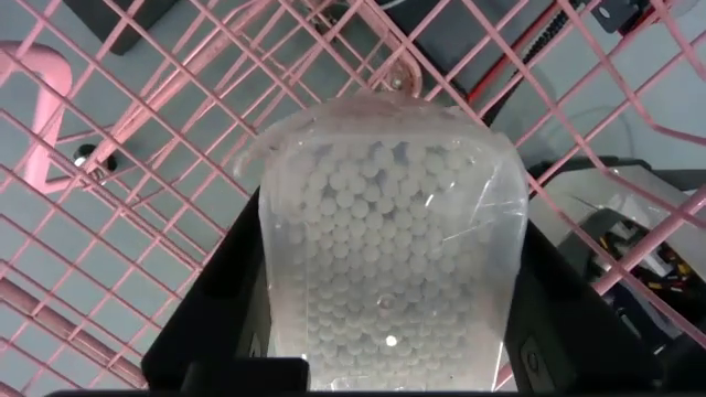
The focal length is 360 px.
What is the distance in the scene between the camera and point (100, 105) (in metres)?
0.727

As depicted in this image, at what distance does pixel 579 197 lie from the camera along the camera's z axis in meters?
0.563

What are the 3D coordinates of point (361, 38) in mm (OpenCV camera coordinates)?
(16, -288, 624)

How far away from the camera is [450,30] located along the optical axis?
1.999 ft

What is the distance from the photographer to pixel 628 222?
0.575m

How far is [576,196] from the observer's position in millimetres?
562

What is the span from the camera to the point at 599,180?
55.6cm

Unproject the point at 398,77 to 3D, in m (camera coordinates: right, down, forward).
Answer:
(0.080, -0.217, 0.618)

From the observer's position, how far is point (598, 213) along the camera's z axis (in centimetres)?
57.4

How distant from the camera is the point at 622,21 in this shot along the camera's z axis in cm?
24.5

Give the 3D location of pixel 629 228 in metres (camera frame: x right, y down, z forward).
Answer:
(0.441, 0.037, 0.575)

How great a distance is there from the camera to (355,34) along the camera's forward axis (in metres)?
0.625

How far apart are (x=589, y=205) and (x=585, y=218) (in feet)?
0.074
